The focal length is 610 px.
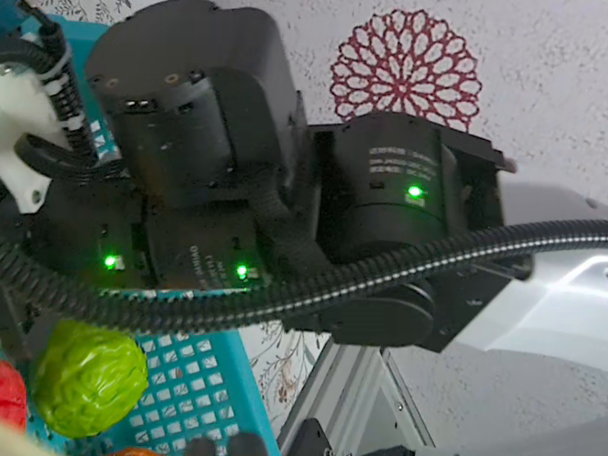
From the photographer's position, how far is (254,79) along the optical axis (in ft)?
0.62

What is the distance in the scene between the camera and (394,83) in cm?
70.9

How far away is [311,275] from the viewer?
237 mm

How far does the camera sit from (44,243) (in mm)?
256

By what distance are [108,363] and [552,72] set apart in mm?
519

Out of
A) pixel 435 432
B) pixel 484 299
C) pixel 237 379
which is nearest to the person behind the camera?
pixel 484 299

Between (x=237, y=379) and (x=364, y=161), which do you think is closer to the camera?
(x=364, y=161)

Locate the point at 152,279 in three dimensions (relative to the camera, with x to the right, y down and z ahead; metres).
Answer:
(-0.066, 0.019, 0.259)

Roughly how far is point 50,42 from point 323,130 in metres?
0.12

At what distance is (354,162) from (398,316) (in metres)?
0.06

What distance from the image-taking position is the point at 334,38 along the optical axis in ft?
2.33

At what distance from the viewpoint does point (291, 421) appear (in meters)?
0.60

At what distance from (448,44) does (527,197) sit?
45.8 centimetres

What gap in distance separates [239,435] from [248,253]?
0.512 ft

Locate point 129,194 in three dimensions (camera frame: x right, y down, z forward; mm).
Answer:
(-75, -14, 252)

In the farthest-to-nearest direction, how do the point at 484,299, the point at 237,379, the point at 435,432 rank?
1. the point at 435,432
2. the point at 237,379
3. the point at 484,299

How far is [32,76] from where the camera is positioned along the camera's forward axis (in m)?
0.24

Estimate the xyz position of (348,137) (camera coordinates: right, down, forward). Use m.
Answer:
(0.016, -0.036, 0.249)

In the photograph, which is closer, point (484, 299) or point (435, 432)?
point (484, 299)

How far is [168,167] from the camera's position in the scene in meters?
0.21

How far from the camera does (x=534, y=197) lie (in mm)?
255

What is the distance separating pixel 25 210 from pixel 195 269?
0.254 ft
